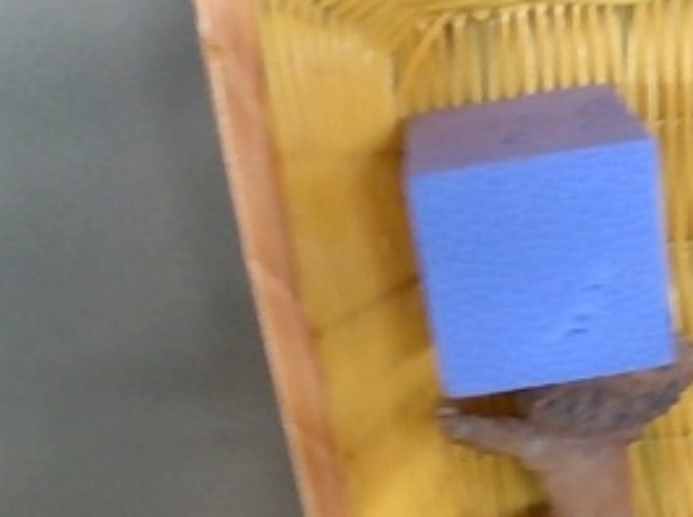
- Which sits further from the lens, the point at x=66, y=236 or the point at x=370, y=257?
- The point at x=66, y=236 is further.
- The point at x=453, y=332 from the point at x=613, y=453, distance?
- It comes to 7.9 centimetres.
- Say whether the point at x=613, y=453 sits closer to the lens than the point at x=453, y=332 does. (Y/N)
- N
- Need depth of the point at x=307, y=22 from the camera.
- Somewhere near 25.6 centimetres.
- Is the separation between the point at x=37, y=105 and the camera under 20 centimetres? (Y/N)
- N
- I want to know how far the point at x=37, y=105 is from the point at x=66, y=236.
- Straight line: 4.2 centimetres.
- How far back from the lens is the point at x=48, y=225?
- The point at x=48, y=225 sits about 33.6 centimetres away.
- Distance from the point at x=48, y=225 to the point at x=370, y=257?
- Estimated: 11.4 centimetres.
